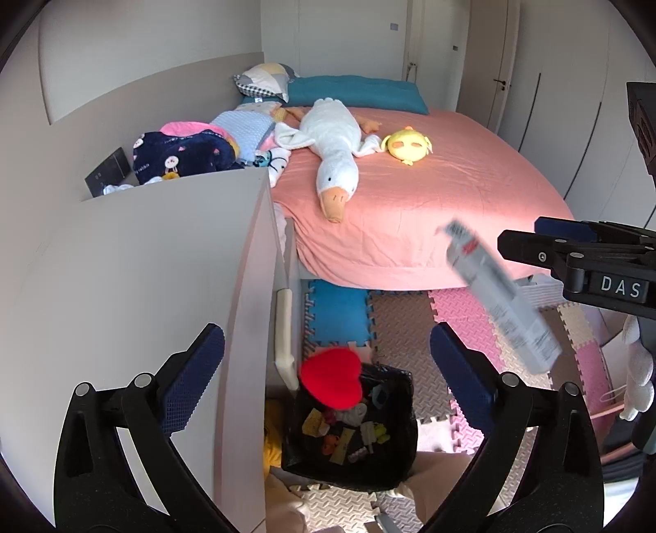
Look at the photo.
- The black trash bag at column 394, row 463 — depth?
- As far as I can tell, the black trash bag at column 394, row 463 is 56.5 cm from the camera.
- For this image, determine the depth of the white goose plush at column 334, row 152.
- Seen from the camera, the white goose plush at column 334, row 152 lies at a depth of 83.6 cm.
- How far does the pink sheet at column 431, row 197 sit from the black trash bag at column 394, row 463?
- The real-world distance between the black trash bag at column 394, row 463 and the pink sheet at column 431, row 197 is approximately 89.9 cm.
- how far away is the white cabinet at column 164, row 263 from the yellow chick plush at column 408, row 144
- The vector from the yellow chick plush at column 408, row 144 to the white cabinet at column 164, row 263 has a length of 101.5 cm.
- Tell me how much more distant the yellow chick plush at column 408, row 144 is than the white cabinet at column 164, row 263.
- How much farther the yellow chick plush at column 408, row 144 is than the white cabinet at column 164, row 263 from the camera: 71.1 cm.
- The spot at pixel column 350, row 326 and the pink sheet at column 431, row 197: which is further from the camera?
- Between the pink sheet at column 431, row 197 and the spot at pixel column 350, row 326, the one that lies farther from the camera is the spot at pixel column 350, row 326.
